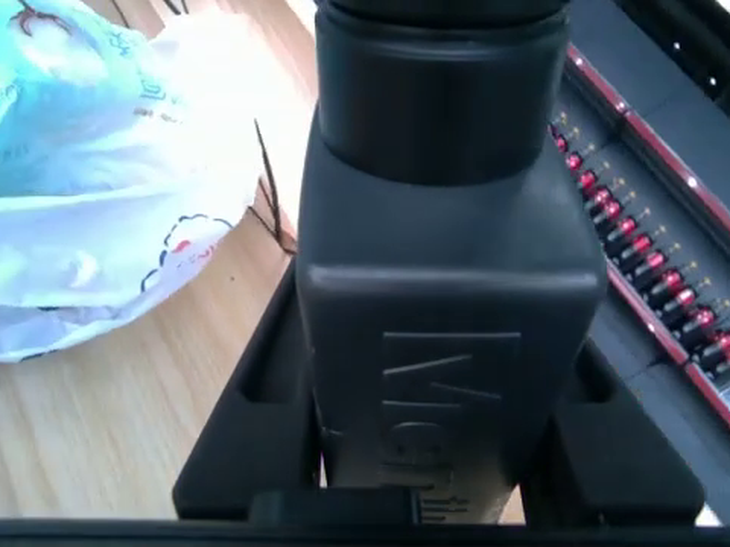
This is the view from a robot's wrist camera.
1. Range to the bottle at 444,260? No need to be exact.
55mm
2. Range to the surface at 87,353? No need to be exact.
244mm
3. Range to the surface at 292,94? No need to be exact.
634mm
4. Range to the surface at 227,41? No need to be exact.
361mm
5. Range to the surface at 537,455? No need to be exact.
82mm
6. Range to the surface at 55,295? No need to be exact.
203mm
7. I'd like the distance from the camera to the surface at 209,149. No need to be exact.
333mm
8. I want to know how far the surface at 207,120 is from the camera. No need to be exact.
343mm
